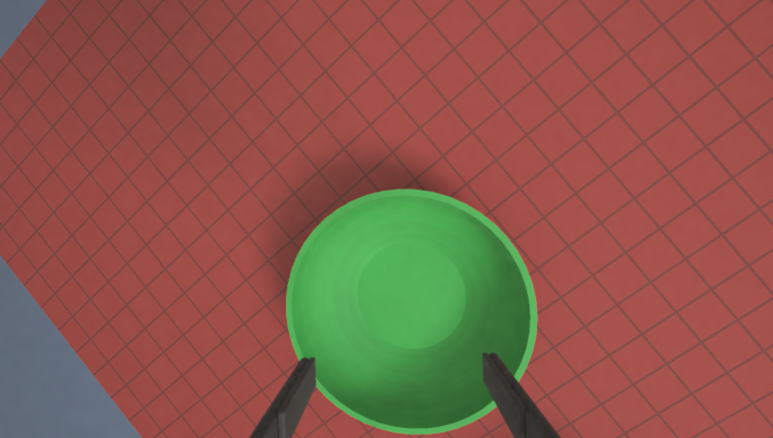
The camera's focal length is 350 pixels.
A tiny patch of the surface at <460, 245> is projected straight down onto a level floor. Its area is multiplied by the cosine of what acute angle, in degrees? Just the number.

28

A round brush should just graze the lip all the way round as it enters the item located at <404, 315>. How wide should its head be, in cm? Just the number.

12.7

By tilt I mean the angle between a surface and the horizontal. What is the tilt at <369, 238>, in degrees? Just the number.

27

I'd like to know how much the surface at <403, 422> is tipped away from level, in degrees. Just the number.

85

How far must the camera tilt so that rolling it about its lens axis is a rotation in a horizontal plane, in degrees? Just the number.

10

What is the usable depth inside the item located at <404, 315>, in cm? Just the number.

3.3

